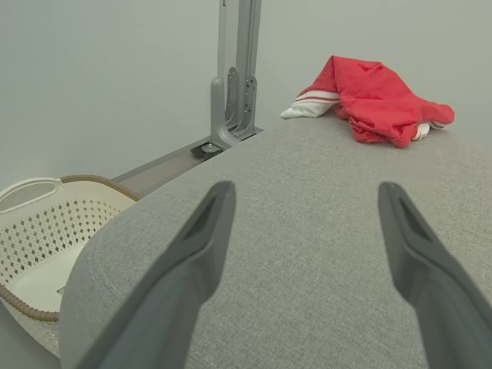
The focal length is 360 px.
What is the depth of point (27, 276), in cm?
63.1
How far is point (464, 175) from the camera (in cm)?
40.9
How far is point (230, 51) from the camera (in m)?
0.963
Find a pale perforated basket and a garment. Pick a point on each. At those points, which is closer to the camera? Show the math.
Pale perforated basket: at (24, 237), depth ≈ 61.8 cm
Garment: at (391, 117), depth ≈ 45.1 cm
Depths: 45.1 < 61.8
Answer: garment
